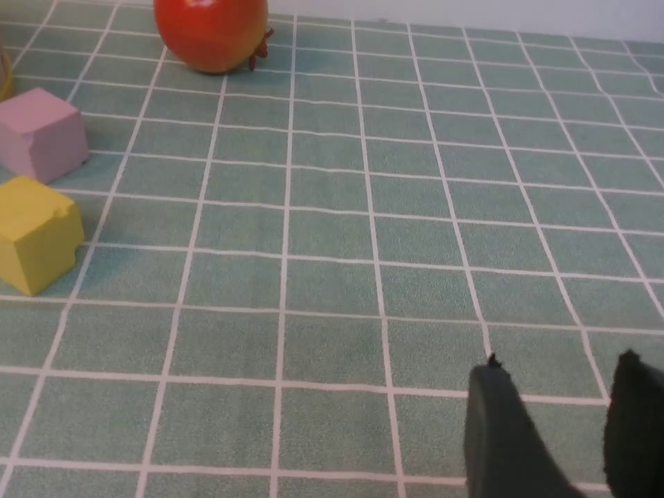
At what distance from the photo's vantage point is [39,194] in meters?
0.281

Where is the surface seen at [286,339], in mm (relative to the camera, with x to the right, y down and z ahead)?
(-20, 41, 280)

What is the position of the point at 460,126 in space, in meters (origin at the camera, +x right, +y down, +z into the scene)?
(0.088, -0.084, 0.435)

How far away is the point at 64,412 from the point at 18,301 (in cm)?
6.6

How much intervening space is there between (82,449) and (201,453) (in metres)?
0.044

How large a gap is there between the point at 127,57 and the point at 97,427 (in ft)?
1.001

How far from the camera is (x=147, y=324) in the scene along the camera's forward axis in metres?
0.277

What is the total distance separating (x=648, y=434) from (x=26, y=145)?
31.0 cm

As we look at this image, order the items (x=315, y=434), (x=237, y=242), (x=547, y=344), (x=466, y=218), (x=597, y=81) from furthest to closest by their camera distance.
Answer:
(x=597, y=81), (x=466, y=218), (x=237, y=242), (x=547, y=344), (x=315, y=434)

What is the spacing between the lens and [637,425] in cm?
10.9

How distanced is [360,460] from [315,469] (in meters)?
0.018

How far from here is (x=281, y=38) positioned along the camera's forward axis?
0.504m

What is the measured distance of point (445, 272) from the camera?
1.063 feet

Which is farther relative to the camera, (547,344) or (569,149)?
(569,149)

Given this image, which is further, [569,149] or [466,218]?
[569,149]

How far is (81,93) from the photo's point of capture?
412mm

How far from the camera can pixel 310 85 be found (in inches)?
17.84

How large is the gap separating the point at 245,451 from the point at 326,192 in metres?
0.169

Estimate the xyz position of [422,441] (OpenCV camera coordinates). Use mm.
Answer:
(36, 77, 249)

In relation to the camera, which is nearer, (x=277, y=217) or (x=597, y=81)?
(x=277, y=217)

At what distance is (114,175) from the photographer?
0.353 m

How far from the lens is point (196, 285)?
0.298m

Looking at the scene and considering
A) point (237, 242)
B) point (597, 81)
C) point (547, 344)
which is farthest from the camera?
point (597, 81)
